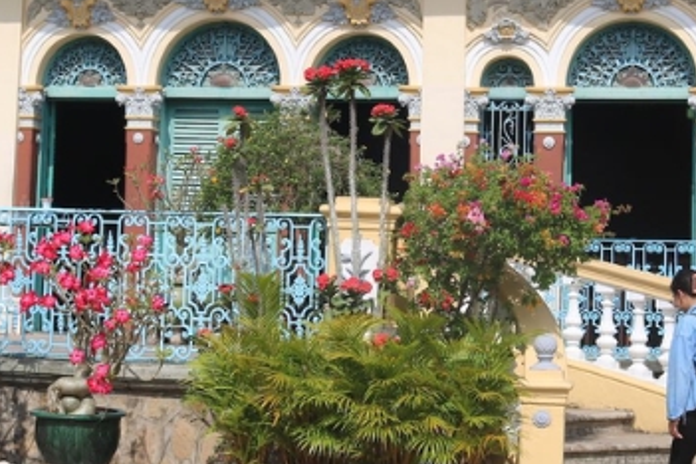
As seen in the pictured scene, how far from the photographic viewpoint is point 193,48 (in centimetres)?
1355

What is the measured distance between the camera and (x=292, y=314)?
8.72 meters

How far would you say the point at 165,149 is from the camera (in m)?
13.6

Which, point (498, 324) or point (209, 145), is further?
point (209, 145)

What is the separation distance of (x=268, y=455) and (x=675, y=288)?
2438 mm

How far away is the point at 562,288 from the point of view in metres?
10.6

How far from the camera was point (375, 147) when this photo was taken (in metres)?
15.4

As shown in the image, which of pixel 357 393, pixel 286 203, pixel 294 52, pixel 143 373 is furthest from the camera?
pixel 294 52

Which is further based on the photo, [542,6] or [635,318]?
[542,6]

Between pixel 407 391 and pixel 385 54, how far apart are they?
653 cm

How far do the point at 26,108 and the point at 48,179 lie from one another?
2.40ft

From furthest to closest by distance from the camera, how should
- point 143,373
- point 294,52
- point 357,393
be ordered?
point 294,52 > point 143,373 > point 357,393

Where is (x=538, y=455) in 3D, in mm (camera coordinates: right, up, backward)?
(1041, -1218, -7720)

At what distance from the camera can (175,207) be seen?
444 inches

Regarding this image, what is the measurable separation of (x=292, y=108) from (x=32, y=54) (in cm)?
277

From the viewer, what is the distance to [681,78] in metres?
12.6

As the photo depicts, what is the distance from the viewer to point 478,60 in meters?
12.8

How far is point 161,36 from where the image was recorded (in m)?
13.4

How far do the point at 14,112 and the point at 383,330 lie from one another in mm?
7074

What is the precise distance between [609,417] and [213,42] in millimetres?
5881

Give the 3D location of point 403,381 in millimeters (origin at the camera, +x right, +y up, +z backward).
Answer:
(281, -753, -7137)

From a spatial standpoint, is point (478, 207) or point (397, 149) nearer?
point (478, 207)

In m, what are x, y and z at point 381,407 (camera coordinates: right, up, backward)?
(0.17, -0.88, -7.09)
